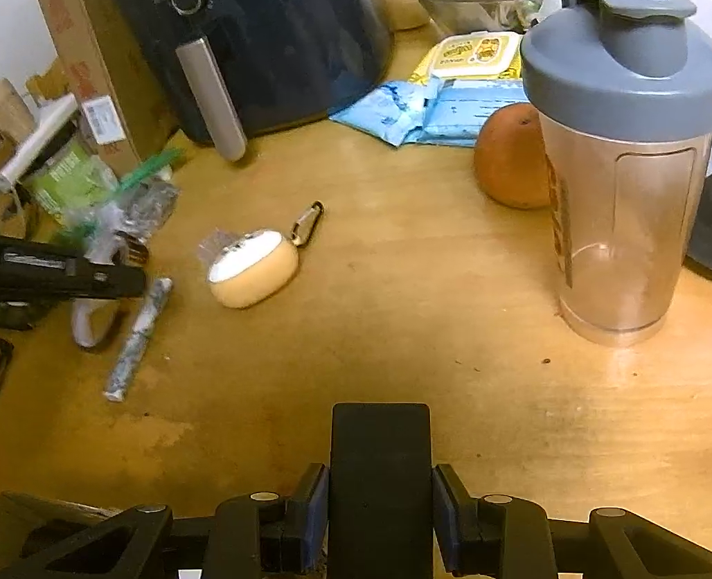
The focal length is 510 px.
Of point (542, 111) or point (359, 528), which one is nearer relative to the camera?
point (359, 528)

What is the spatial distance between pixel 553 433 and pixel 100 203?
528mm

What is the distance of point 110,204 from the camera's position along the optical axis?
517mm

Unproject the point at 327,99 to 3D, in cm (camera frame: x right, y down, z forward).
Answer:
(-3.1, -20.5, 53.3)

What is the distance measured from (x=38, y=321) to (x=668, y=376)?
0.580 metres

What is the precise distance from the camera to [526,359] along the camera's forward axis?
0.294m

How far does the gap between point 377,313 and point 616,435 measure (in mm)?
175

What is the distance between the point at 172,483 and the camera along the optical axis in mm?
312

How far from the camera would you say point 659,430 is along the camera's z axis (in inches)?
9.38

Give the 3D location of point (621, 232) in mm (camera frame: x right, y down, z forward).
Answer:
(120, -29, 215)

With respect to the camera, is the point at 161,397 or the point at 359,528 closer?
the point at 359,528

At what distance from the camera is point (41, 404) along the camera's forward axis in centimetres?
40.9

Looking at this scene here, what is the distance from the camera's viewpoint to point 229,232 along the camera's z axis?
18.35 inches

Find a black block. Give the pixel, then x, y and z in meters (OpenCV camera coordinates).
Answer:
(381, 496), at (0.006, 0.052, 0.124)

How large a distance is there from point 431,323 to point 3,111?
0.519 m

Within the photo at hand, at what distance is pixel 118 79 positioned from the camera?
52.7 cm

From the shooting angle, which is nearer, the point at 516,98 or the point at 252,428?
the point at 252,428

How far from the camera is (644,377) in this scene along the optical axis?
0.261 metres
